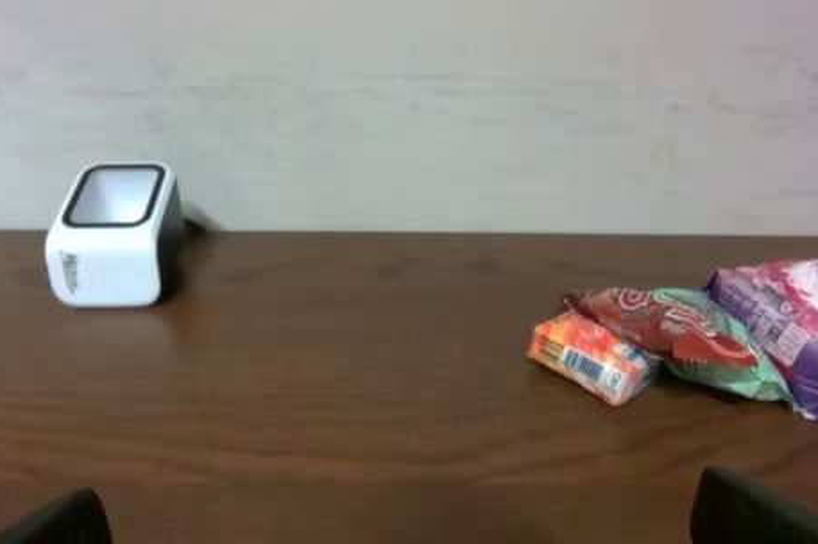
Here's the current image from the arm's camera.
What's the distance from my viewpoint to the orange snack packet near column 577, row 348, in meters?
0.387 meters
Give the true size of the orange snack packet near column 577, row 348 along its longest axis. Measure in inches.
3.1 inches
